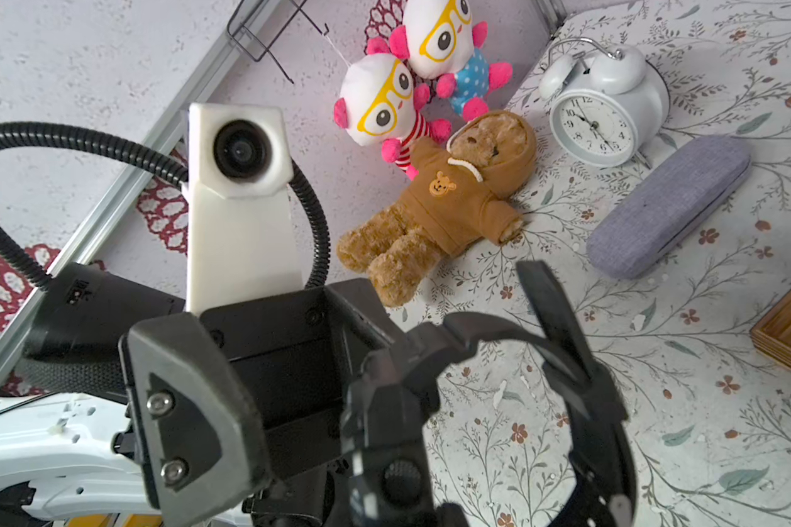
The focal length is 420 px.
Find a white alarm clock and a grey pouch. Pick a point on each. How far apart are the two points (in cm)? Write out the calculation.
White alarm clock: at (605, 94), depth ~ 41.7 cm
Grey pouch: at (698, 177), depth ~ 38.7 cm
Gap across the image ~ 11.0 cm
Depth gap = 41.7 - 38.7 = 3.0 cm
Total distance = sqrt(gap across the image**2 + depth gap**2) = sqrt(11.0**2 + 3.0**2) = 11.4 cm
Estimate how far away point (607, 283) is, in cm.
43.4
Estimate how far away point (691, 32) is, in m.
0.524
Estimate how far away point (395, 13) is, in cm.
63.7
